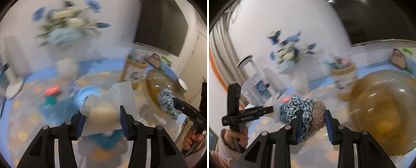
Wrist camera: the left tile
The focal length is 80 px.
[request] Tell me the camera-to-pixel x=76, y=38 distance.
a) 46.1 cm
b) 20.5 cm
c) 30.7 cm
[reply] b)
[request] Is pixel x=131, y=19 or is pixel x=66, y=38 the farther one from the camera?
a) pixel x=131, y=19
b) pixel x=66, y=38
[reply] a)
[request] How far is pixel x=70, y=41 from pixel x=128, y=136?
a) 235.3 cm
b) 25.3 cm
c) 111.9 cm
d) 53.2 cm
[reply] b)
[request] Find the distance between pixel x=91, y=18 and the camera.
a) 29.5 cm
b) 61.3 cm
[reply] a)
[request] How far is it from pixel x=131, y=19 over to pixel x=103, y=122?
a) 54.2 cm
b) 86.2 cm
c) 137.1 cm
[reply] a)
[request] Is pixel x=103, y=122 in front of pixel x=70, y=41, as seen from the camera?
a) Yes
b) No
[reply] a)
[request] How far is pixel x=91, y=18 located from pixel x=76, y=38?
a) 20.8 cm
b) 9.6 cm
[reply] a)
